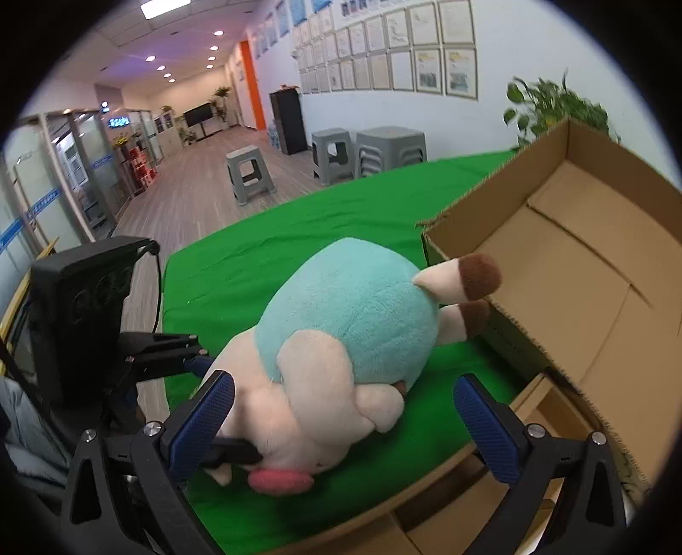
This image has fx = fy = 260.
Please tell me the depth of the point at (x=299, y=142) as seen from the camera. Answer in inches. 99.0 in
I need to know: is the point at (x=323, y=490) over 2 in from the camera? Yes
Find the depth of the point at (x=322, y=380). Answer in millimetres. 107 mm
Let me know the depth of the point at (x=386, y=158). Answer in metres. 1.252 m
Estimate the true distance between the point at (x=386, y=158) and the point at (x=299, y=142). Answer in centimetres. 172.9 cm
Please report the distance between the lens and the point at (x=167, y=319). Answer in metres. 0.287 m
